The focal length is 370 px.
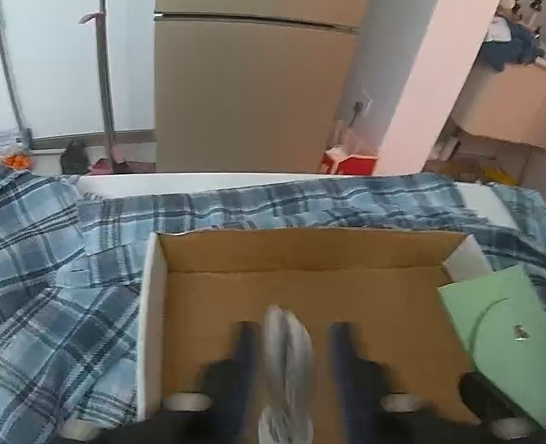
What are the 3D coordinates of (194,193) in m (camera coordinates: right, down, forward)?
(-0.068, -0.025, 0.312)

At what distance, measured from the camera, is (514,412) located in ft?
0.351

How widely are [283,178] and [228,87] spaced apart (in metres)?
0.669

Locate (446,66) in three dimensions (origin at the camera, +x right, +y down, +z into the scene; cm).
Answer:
(57.4, -53.2, 105.5)

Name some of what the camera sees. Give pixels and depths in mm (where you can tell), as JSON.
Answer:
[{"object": "bundled white cable", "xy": [287, 397]}, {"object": "open cardboard box", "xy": [314, 253], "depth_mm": 257}]

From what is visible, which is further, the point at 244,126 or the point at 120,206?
the point at 244,126

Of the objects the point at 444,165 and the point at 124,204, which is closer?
the point at 124,204

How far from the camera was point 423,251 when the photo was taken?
27.7cm

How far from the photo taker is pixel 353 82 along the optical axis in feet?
4.705

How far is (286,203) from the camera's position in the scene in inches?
12.41

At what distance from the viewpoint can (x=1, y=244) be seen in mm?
214

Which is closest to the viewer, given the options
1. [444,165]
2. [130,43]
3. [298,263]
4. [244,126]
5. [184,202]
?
[298,263]

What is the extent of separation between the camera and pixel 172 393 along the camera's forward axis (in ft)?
0.614

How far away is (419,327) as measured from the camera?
247 millimetres

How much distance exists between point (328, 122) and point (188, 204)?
33.59 inches

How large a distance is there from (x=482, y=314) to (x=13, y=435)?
0.249 metres

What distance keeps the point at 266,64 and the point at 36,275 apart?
82.2 cm

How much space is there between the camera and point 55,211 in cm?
26.2
